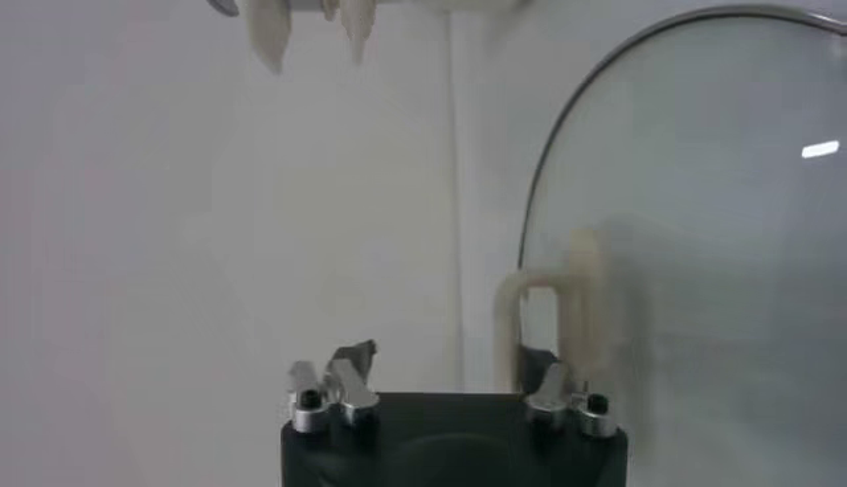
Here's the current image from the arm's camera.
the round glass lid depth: 16.6 centimeters
